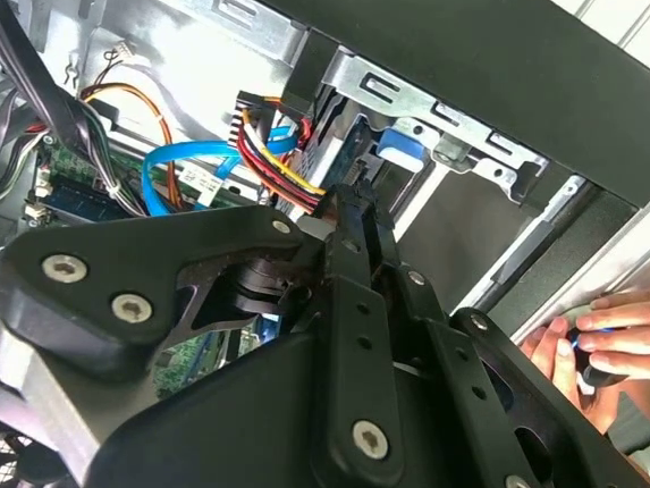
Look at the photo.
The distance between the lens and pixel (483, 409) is 8 cm.
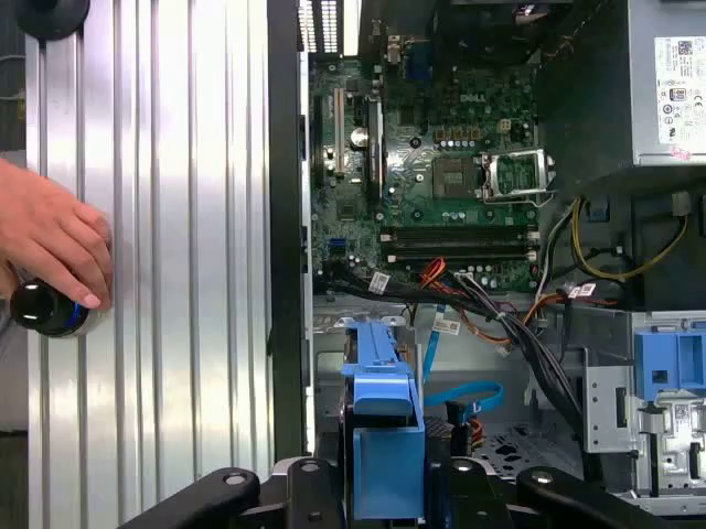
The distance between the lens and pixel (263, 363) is 46 cm.
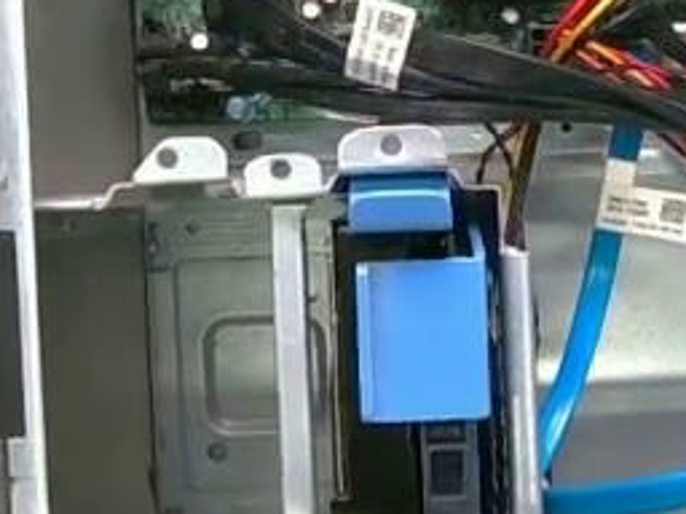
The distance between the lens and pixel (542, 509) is 19 cm.
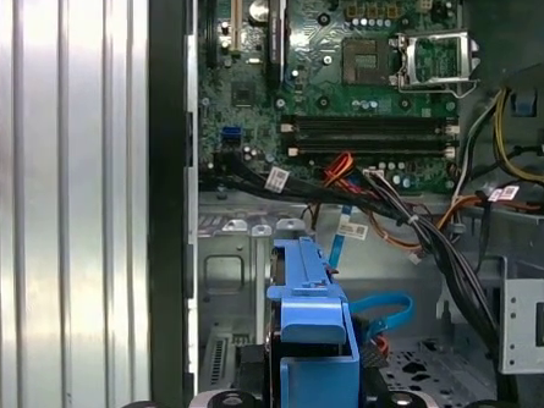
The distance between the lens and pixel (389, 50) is 43 cm.
